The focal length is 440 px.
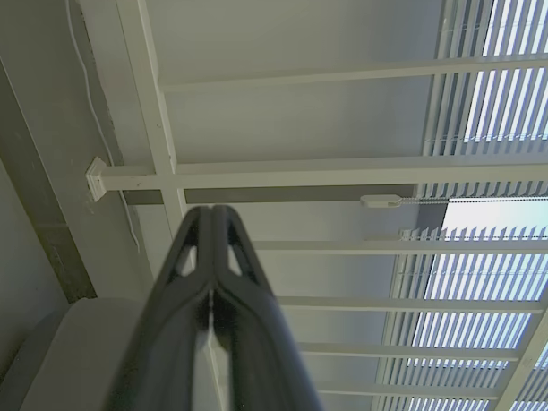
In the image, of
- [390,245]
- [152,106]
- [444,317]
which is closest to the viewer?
[152,106]

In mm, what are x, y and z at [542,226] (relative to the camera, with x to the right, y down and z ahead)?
(586, 47, 1071)

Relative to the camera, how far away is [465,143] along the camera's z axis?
3.112ft

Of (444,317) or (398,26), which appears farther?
(444,317)

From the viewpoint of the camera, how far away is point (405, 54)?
0.941 m

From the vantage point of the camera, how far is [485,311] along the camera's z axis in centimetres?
114.4

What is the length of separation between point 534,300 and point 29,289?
1134 millimetres

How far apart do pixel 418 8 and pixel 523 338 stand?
0.880 metres

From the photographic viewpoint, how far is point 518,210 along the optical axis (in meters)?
1.048

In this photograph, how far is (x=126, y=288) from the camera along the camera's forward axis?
1035 mm

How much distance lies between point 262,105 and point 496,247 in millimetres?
601

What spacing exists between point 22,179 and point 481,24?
833 millimetres

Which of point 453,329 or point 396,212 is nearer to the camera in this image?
point 396,212

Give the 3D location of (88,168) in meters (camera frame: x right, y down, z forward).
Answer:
(-0.372, -0.074, 0.839)

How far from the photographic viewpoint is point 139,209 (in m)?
1.126

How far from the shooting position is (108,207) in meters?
0.941

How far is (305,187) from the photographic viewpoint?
1.043m

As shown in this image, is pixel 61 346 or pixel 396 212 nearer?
pixel 61 346

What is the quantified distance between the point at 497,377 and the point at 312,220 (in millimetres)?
756

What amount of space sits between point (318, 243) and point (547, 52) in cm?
53.9

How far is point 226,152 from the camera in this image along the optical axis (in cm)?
108.9

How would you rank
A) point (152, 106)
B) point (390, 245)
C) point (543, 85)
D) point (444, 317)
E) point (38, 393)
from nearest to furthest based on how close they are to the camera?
1. point (38, 393)
2. point (152, 106)
3. point (543, 85)
4. point (390, 245)
5. point (444, 317)

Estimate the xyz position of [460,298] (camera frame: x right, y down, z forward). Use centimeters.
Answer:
(45.4, 22.9, 117.4)
